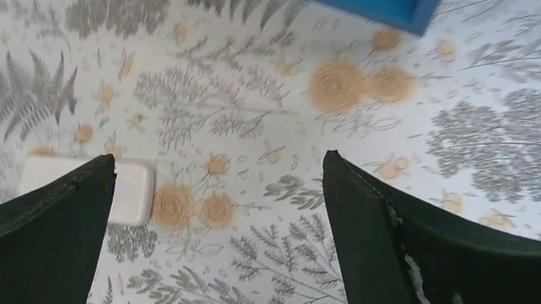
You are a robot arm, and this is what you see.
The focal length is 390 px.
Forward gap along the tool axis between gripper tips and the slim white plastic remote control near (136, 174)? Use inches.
Approximately 3.7 in.
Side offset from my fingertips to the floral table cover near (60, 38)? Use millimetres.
171 mm to the left or so.
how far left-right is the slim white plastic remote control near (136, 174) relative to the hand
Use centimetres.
Best guess: 7.2 cm to the left.
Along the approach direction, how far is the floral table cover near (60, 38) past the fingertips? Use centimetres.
Around 24.6 cm to go.
